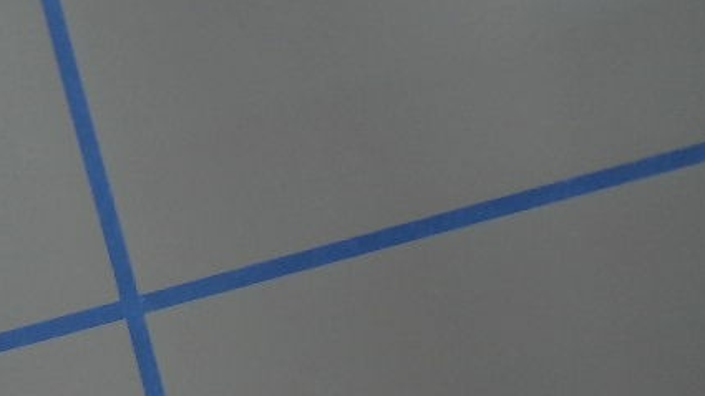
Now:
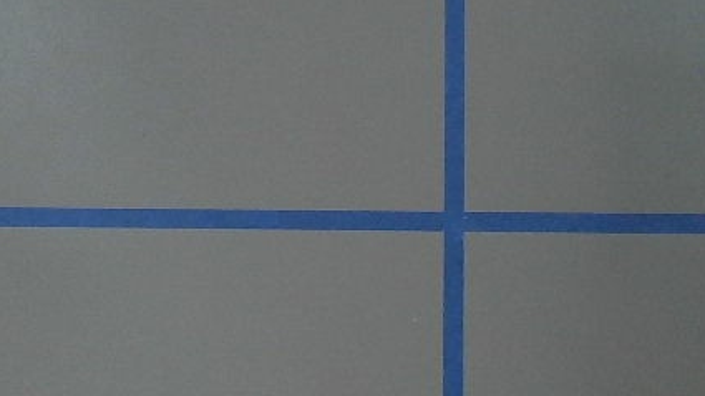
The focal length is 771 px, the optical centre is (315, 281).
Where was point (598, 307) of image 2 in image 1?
[282, 349]
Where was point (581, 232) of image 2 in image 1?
[250, 285]
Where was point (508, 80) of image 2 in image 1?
[146, 162]
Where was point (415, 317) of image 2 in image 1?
out of view
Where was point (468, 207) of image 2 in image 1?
[142, 291]
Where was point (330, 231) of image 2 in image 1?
[22, 347]
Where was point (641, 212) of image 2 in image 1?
[299, 251]
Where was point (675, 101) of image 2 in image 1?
[304, 140]
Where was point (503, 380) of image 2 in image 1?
out of view
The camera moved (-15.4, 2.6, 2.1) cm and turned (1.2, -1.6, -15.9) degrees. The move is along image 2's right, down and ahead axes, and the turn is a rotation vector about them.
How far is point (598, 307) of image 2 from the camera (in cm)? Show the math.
Same point in image 1: (282, 349)
Lens distortion: small
Corrected for the turn = (282, 349) rotated by (-1.2, 1.6, 15.9) degrees = (284, 356)
Parallax in x = 284 - 598 = -314 px
Pixels from centre = 284 - 315 = -31 px
Depth = (focal length * move right - pixels from centre * move ahead) / parallax = (771 * (-15.4) - (-31) * 2.1) / (-314) = (-11873.4 - (-65.1)) / (-314) = -11808.3 / (-314) = 37.6 cm
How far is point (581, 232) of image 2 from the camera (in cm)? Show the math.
Same point in image 1: (250, 285)
Lens distortion: small
Corrected for the turn = (250, 285) rotated by (-1.2, 1.6, 15.9) degrees = (271, 286)
Parallax in x = 271 - 581 = -310 px
Pixels from centre = 271 - 315 = -44 px
Depth = (focal length * move right - pixels from centre * move ahead) / parallax = (771 * (-15.4) - (-44) * 2.1) / (-310) = (-11873.4 - (-92.4)) / (-310) = -11781 / (-310) = 38.0 cm
